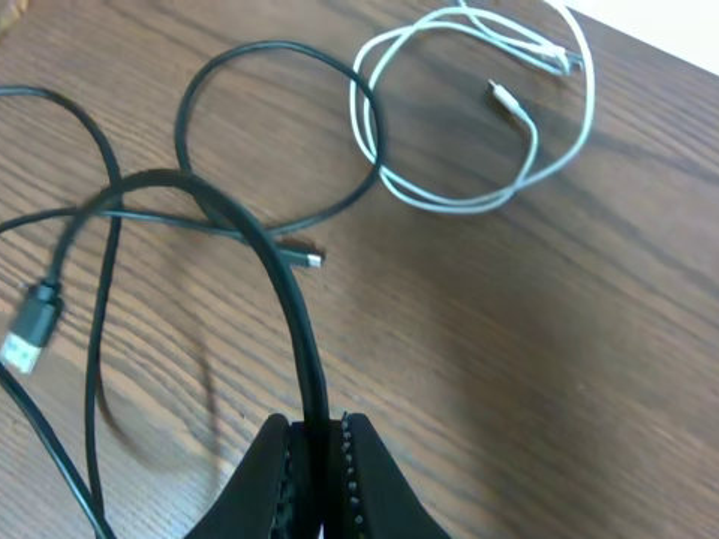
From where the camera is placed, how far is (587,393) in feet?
0.882

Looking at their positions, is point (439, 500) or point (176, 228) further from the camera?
point (176, 228)

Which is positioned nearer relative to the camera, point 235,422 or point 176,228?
point 235,422

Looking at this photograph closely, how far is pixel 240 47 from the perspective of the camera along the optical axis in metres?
0.309

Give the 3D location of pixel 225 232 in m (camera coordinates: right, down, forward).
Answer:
(-0.078, -0.021, 0.277)

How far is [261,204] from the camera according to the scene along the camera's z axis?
285 millimetres

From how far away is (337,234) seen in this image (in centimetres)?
28.4

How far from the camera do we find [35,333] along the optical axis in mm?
253

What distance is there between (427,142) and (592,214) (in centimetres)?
10.5

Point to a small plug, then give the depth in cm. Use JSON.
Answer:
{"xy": [309, 258], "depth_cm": 27.6}

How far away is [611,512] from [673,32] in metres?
0.284

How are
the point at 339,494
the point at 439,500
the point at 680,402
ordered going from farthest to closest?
the point at 680,402 > the point at 439,500 > the point at 339,494

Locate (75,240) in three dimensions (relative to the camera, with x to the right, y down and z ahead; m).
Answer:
(-0.167, -0.017, 0.273)

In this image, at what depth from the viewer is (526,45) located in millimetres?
322

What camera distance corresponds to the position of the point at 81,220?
27.4cm

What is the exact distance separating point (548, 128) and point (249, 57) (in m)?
0.194

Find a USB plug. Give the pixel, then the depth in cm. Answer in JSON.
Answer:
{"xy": [27, 325], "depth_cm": 25.4}

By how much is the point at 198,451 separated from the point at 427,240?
171mm

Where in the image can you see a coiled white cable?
[466, 111]

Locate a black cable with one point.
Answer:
[285,300]

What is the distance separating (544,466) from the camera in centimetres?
25.8
